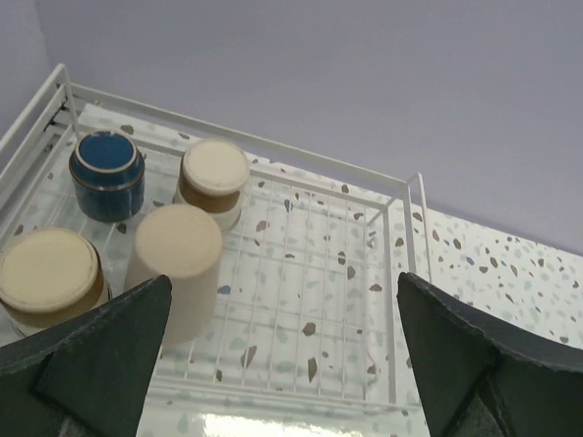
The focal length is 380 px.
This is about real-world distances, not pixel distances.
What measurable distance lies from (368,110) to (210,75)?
0.205 meters

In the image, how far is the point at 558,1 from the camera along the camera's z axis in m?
0.357

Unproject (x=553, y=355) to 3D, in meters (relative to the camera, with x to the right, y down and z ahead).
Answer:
(0.049, 0.026, 0.069)

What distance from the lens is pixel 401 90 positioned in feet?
1.518

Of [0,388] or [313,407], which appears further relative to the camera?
[313,407]

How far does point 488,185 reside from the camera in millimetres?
579

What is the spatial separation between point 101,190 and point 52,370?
303mm

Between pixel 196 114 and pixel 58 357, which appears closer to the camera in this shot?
pixel 58 357

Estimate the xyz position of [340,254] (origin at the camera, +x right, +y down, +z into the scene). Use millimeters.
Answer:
(67, 50, 524)

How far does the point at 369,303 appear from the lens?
0.499 meters

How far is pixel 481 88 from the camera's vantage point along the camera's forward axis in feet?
1.461

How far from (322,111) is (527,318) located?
442 mm

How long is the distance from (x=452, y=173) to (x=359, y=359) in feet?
1.014

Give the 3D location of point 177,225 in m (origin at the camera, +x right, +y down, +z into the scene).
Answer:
(-0.082, 0.005, 0.280)

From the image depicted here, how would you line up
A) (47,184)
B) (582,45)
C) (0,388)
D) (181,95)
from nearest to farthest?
(0,388)
(582,45)
(47,184)
(181,95)

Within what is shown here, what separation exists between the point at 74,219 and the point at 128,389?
38.1cm

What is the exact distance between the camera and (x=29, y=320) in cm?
27.7

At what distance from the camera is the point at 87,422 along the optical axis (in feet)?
0.303

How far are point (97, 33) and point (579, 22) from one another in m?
0.528

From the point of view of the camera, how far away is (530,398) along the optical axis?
62 mm

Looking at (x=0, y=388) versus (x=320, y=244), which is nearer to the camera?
(x=0, y=388)

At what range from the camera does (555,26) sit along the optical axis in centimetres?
37.5

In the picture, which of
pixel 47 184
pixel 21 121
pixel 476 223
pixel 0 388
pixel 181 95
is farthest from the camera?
pixel 476 223
